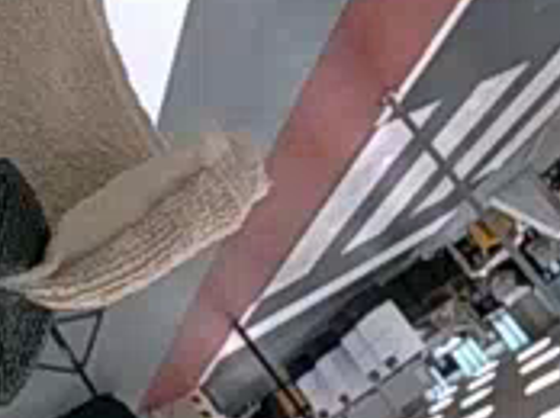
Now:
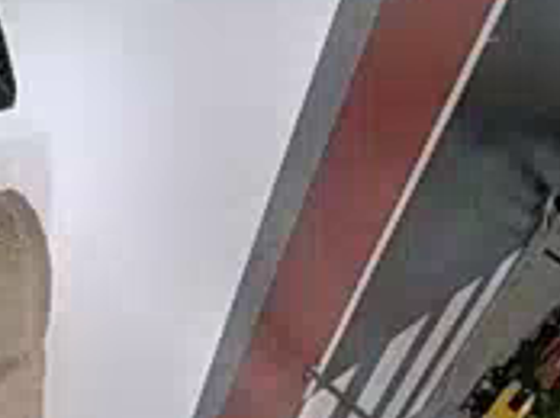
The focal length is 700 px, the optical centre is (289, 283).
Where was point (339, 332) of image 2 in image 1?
[425, 60]
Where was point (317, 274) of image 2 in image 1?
out of view
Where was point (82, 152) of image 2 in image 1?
out of view
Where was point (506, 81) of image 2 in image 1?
out of view
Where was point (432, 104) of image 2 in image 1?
out of view
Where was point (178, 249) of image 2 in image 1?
out of view
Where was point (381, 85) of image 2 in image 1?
out of view
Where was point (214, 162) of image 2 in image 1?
out of view
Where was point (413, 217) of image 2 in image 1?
out of view
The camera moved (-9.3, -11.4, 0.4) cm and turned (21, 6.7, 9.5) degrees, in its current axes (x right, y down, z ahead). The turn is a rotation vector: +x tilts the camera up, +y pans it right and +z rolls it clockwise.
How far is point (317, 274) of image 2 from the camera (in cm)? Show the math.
In image 1: out of view, so can't triangulate
Estimated depth ≈ 293.3 cm
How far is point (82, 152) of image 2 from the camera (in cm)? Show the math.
In image 1: out of view, so can't triangulate
Estimated depth ≈ 33.1 cm
